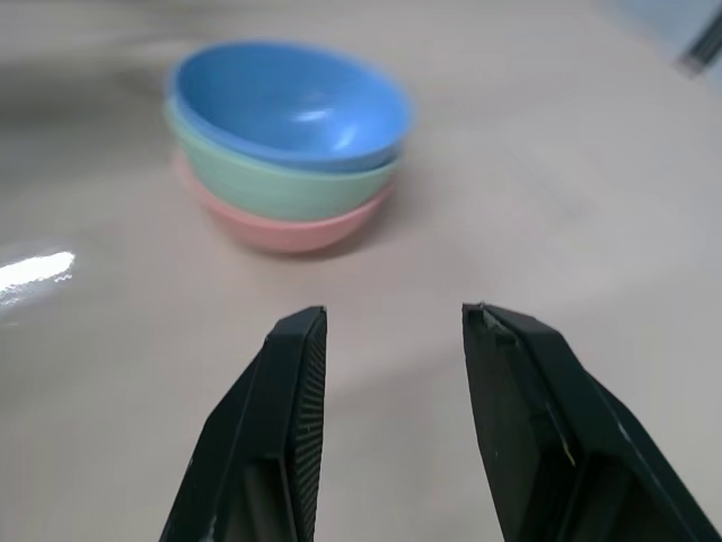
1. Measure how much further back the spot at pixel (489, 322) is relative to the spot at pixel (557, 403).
2.2 centimetres
